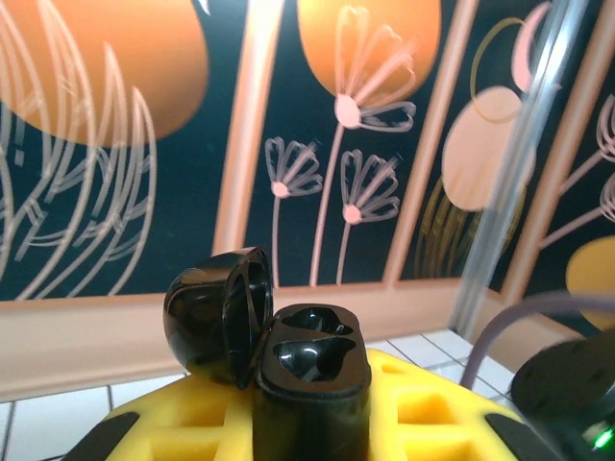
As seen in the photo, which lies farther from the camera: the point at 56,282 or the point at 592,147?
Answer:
The point at 592,147
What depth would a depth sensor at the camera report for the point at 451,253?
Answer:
About 83.2 cm
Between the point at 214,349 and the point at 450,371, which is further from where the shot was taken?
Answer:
The point at 450,371
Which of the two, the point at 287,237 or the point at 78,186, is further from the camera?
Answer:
The point at 287,237
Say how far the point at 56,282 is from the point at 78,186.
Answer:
About 12.4 cm
